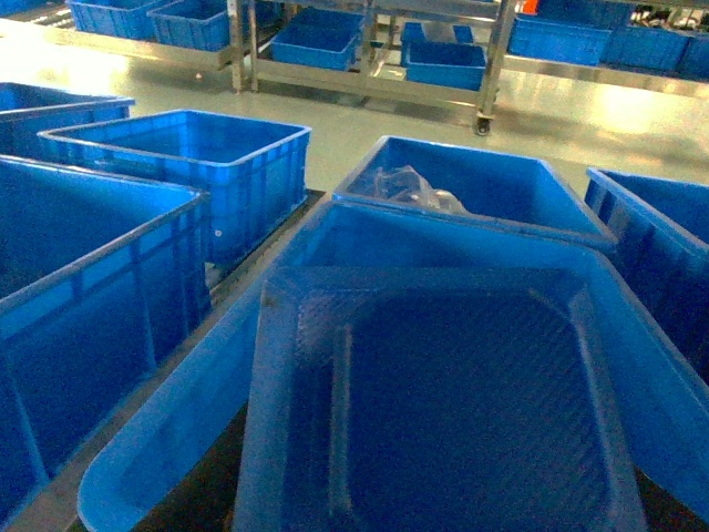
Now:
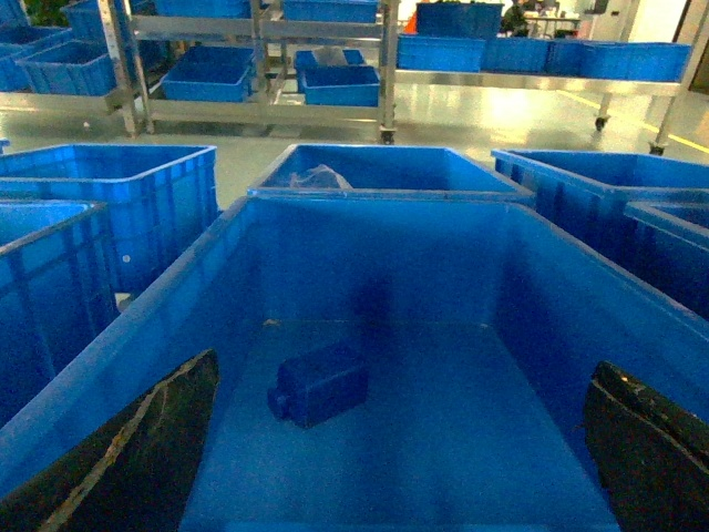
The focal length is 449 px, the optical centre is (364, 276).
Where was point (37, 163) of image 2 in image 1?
[155, 127]
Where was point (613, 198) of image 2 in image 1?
[704, 259]
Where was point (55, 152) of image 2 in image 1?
[171, 117]
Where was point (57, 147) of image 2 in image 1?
[172, 113]
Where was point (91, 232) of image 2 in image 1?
[194, 218]
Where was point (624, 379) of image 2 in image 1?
on the gripper
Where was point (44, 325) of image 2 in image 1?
[148, 299]
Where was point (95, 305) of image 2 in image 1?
[188, 282]
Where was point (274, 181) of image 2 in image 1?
[359, 182]
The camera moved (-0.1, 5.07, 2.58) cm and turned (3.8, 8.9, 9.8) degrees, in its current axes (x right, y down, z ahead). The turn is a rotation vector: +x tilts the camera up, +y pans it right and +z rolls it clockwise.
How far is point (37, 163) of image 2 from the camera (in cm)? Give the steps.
In image 1: (155, 127)
Lens distortion: small
With the camera's turn undone = (155, 127) rotated by (-3.8, -8.9, -9.8) degrees = (45, 193)
Parallax in y = 193 − 163 = 30 px
Pixels from centre = 193 − 276 = -83 px
Depth = (focal length × move down − pixels from centre × move ahead) / parallax = (449 × 5.07 − (-83) × 2.58) / 30 = (2276.43 − (-214.14)) / 30 = 2490.57 / 30 = 83.0 cm
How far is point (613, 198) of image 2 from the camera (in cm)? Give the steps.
In image 1: (704, 259)
Lens distortion: small
With the camera's turn undone = (704, 259) rotated by (-3.8, -8.9, -9.8) degrees = (600, 242)
Parallax in y = 242 − 198 = 44 px
Pixels from centre = 242 − 276 = -34 px
Depth = (focal length × move down − pixels from centre × move ahead) / parallax = (449 × 5.07 − (-34) × 2.58) / 44 = (2276.43 − (-87.72)) / 44 = 2364.15 / 44 = 53.7 cm
